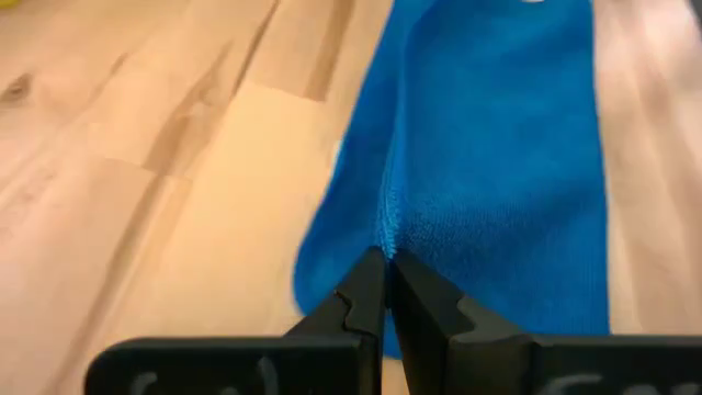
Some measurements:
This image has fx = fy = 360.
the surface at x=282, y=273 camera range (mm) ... 142
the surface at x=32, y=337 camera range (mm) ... 114
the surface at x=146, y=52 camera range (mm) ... 174
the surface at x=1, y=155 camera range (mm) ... 136
